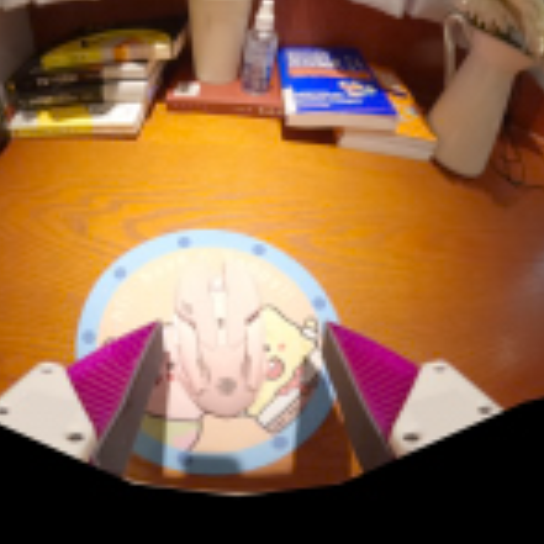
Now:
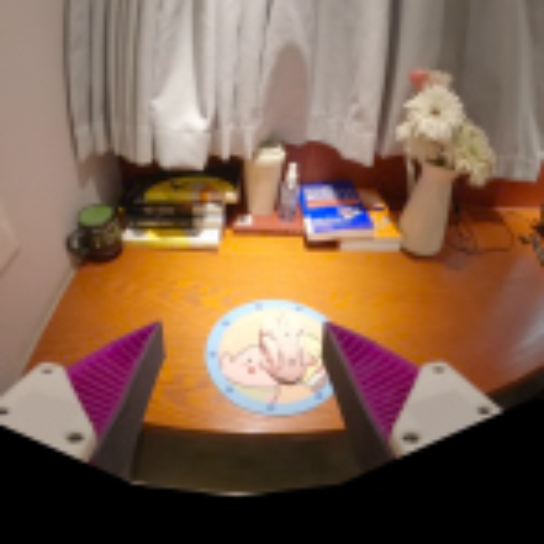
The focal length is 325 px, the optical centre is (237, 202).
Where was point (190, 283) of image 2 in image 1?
[81, 192]
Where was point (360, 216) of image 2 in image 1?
[375, 97]
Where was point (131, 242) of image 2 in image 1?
[18, 131]
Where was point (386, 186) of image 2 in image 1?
[409, 68]
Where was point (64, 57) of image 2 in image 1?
out of view
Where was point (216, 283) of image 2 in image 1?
[122, 192]
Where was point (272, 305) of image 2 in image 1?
[211, 239]
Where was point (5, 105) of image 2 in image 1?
out of view
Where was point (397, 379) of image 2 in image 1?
on the gripper
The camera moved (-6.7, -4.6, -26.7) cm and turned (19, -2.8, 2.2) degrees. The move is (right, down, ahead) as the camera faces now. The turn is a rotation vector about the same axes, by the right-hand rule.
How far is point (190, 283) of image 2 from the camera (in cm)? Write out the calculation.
In image 1: (81, 192)
Lens distortion: too large to triangulate
Depth by eye ≈ 59.2 cm
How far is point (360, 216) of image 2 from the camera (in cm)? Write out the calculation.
In image 1: (375, 97)
Lens distortion: too large to triangulate
Depth by eye ≈ 67.8 cm
